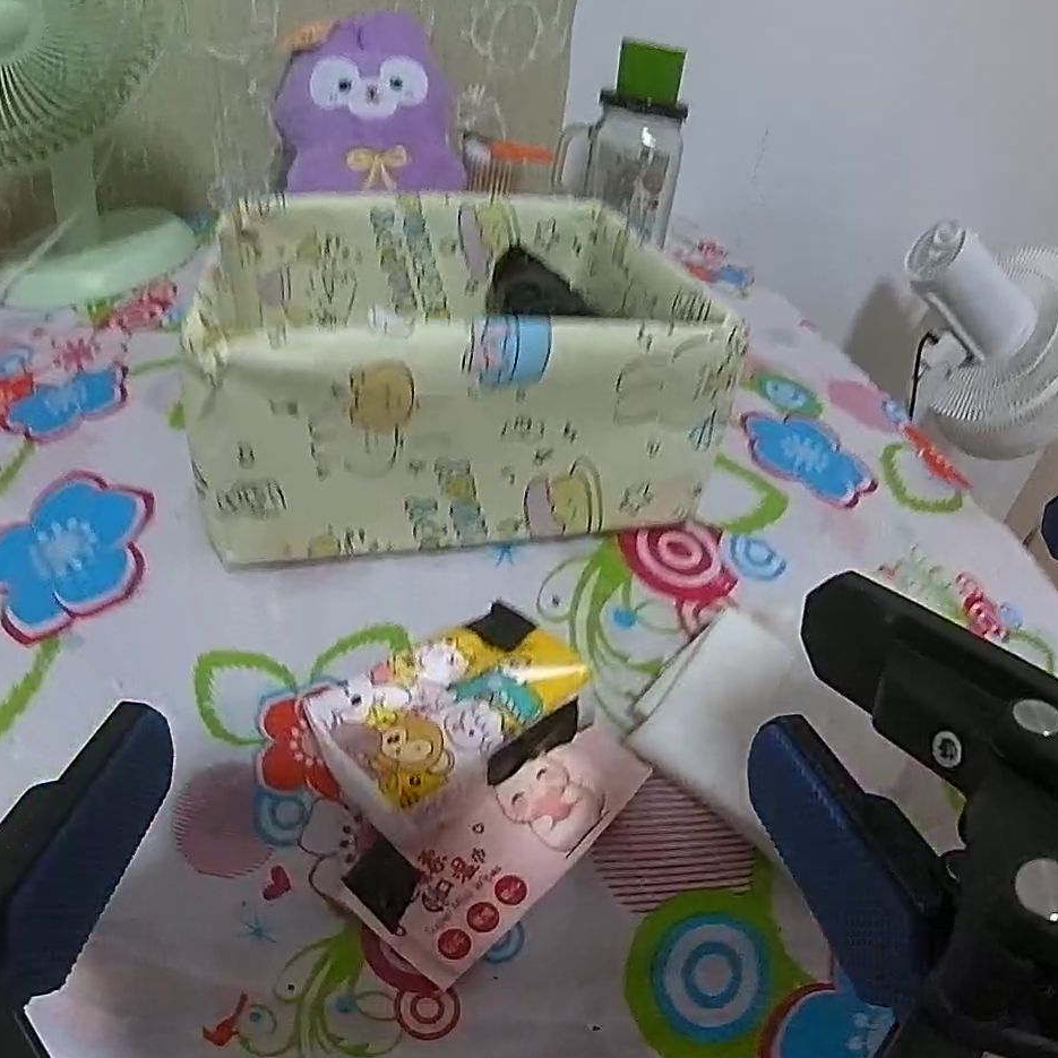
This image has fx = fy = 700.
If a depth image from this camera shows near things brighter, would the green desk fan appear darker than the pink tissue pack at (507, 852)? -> yes
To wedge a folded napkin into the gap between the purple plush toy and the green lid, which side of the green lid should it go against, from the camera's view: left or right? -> left
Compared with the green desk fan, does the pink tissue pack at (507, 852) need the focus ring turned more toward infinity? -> no
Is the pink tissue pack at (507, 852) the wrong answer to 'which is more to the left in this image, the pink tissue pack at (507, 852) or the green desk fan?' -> yes
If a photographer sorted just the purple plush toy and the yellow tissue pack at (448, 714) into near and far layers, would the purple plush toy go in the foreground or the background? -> the background
